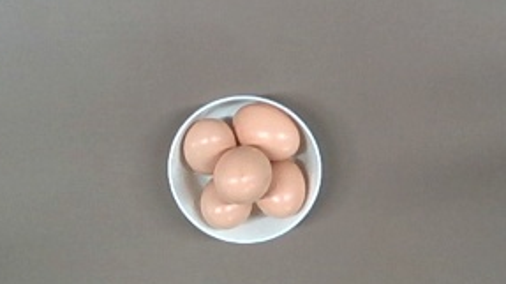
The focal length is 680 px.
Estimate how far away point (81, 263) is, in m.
0.589
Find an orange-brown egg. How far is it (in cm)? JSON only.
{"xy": [286, 194], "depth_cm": 51.7}
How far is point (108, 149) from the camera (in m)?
0.574
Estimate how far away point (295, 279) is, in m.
0.593
